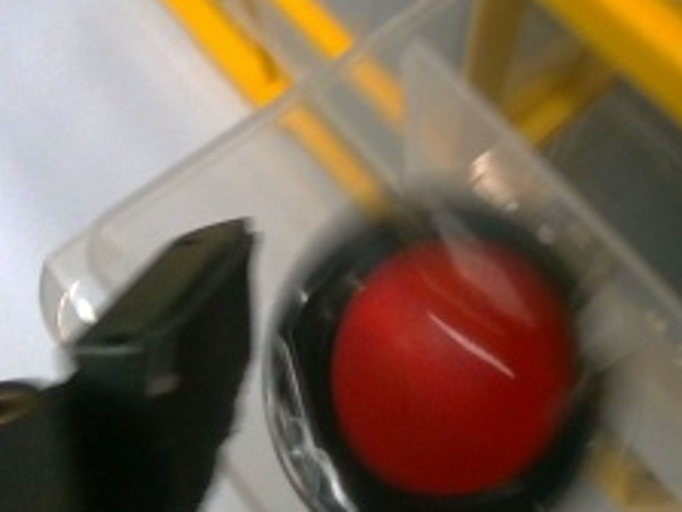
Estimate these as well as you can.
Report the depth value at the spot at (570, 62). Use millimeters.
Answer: ~196 mm.
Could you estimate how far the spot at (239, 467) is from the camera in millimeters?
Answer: ~287 mm.
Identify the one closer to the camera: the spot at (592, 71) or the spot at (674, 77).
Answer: The spot at (674, 77).
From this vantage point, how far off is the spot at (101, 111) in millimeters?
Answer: ~355 mm.
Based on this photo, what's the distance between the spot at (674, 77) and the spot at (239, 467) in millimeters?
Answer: ~242 mm.
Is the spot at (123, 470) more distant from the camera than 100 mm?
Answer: Nope.
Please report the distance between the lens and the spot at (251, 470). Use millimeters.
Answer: ~286 mm.
